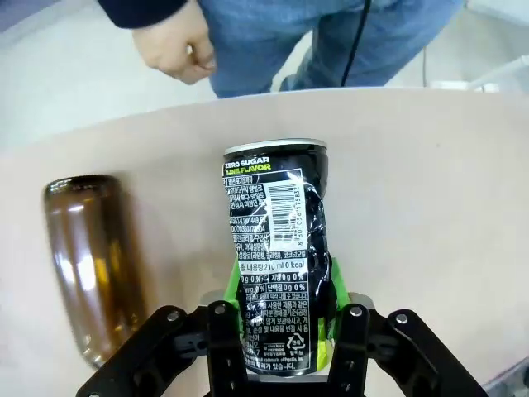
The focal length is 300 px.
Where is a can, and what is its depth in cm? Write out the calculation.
Pixel: (274, 178)
Edges: (237, 259), (330, 256)
Apparent size = √((330 - 237)² + (259 - 256)²) = 93 px
True size ≈ 4.2 cm
Distance from the camera = focal length × true size / apparent size = 300 × 4.2 / 93 = 13.5 cm
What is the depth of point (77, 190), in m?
0.140
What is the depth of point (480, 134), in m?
0.202
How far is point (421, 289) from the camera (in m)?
0.199
